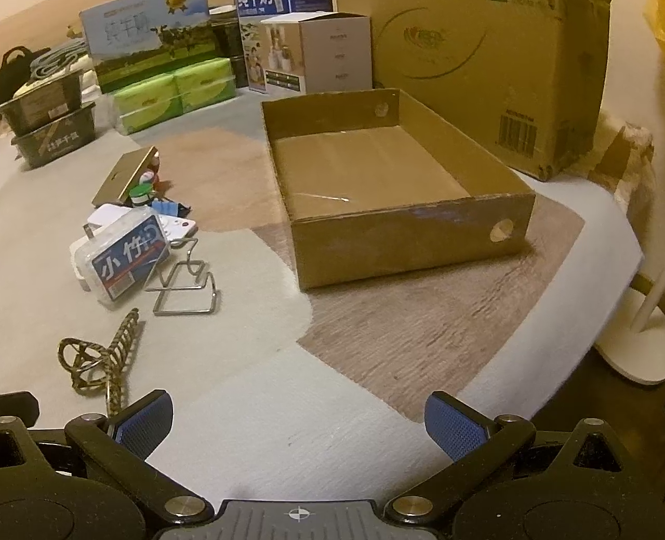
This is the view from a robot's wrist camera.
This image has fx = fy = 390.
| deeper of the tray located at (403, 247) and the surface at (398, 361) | The tray located at (403, 247) |
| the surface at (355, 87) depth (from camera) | 583 millimeters |
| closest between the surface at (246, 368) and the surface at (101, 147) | The surface at (246, 368) |
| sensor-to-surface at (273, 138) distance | 554 millimeters |
